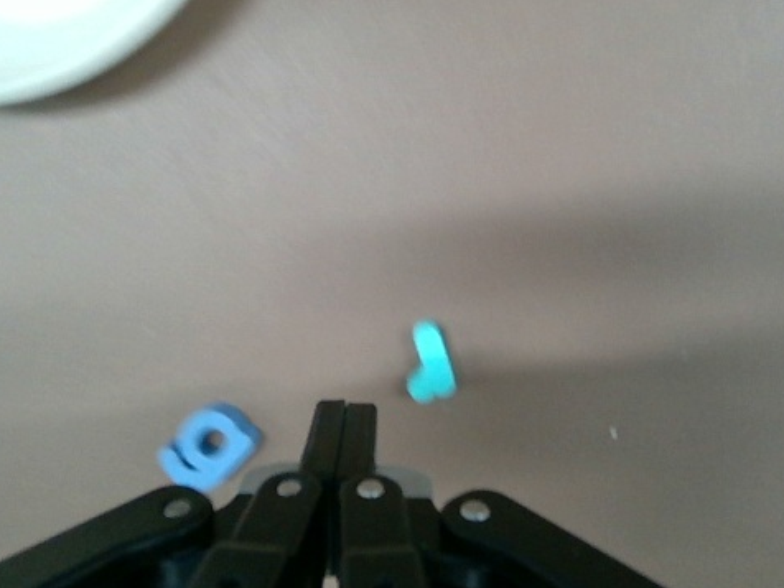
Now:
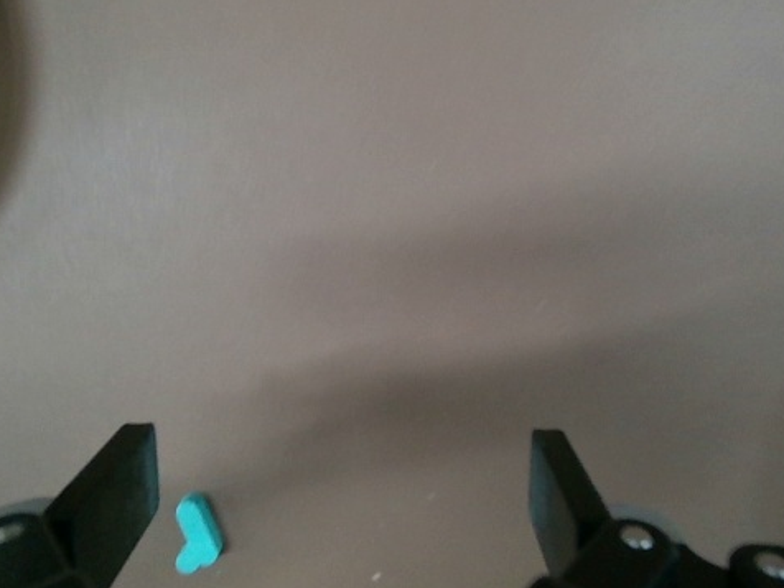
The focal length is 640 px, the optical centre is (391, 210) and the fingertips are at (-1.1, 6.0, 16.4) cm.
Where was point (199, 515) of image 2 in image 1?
[436, 341]
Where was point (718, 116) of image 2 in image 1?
out of view
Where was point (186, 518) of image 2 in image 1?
[423, 339]
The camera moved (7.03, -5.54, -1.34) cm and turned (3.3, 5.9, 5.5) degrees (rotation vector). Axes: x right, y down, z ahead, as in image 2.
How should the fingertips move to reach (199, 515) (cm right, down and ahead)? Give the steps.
In image 1: (436, 341)
Lens distortion: small
Without the rotation = (436, 341) rotated by (-3.3, -5.9, -5.5) degrees = (385, 378)
Parallax in x = 385 - 199 = 186 px
Pixels from centre = 385 - 391 = -6 px
Depth = (focal length × move right - pixels from centre × move ahead) / parallax = (640 × 7.03 - (-6) × (-1.34)) / 186 = (4499.2 - 8.04) / 186 = 4491.16 / 186 = 24.1 cm
Right of the camera = (x - centre x) × depth / focal length = (199 - 391) × 24.1 / 640 = -7.2 cm
Down from the camera = (y - centre y) × depth / focal length = (515 - 210) × 24.1 / 640 = 11.5 cm
Offset = (right, down, depth) - fingertips = (-7.2, 11.5, 24.1) - (-1.1, 6.0, 16.4) = (-6.1, 5.5, 7.7) cm
Is that point where the fingertips would close? no
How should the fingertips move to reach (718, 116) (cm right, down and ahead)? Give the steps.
In image 1: out of view, so can't triangulate
Depth ≈ 25.0 cm
Right of the camera = (x - centre x) × depth / focal length = (718 - 391) × 25.0 / 640 = 12.8 cm
Down from the camera = (y - centre y) × depth / focal length = (116 - 210) × 25.0 / 640 = -3.7 cm
Offset = (right, down, depth) - fingertips = (12.8, -3.7, 25.0) - (-1.1, 6.0, 16.4) = (13.9, -9.7, 8.6) cm
Is that point where the fingertips would close? no
